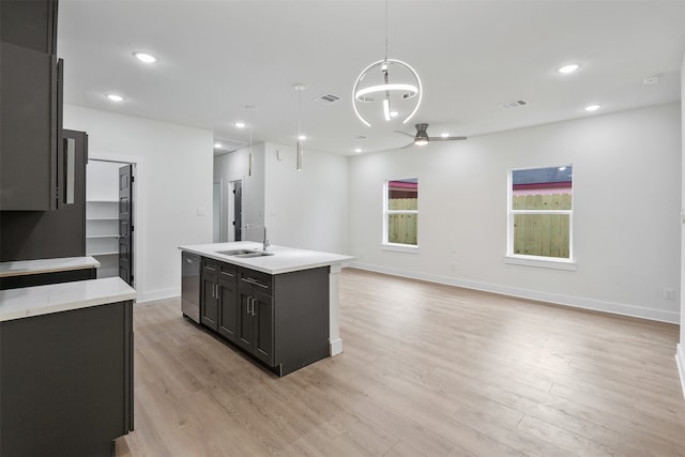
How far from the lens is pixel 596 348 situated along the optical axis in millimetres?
3355

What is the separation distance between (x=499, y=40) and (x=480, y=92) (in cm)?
118

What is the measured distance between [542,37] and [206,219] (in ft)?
16.5

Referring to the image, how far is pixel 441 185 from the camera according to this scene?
633cm

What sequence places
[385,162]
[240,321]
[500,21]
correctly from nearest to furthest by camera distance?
[500,21] < [240,321] < [385,162]

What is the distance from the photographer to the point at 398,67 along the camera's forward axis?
3.07 metres

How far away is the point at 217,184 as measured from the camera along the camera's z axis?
8.53 m

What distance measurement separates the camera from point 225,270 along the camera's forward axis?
3287 millimetres

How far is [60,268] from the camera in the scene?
265 cm

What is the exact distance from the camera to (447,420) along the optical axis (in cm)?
216

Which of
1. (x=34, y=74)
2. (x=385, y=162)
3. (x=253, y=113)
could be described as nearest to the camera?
(x=34, y=74)

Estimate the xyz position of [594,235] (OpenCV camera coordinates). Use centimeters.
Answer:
(353, 10, 466)

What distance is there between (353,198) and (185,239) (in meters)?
4.00

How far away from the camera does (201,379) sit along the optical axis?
2.67m

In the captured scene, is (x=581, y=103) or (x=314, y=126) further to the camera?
(x=314, y=126)

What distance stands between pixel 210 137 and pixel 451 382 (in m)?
5.06

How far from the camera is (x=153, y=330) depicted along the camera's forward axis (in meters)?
3.75

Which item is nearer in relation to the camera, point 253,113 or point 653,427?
point 653,427

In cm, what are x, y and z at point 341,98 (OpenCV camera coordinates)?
(-1, -155, 400)

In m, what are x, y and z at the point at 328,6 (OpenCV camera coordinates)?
(-0.10, -1.48, 2.22)

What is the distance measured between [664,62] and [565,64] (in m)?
0.86

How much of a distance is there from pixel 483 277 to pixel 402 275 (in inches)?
66.8

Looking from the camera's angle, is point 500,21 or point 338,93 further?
point 338,93
